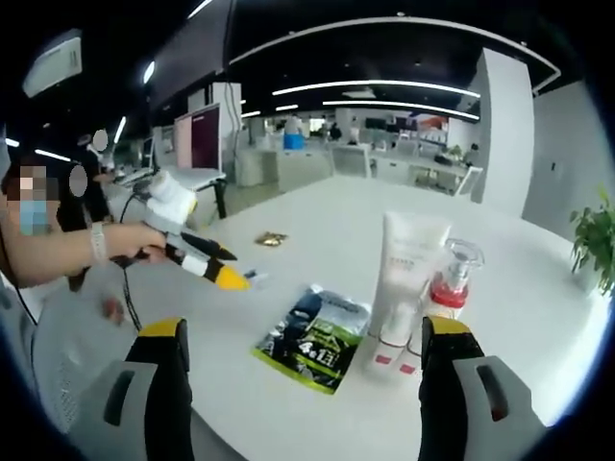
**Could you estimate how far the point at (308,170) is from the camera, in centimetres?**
269.0 centimetres.

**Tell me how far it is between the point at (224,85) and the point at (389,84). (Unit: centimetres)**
378.8 centimetres.

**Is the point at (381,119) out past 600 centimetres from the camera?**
No.

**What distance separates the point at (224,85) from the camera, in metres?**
3.464 metres.

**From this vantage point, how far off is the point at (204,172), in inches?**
24.3 inches.

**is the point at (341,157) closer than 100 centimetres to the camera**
No.

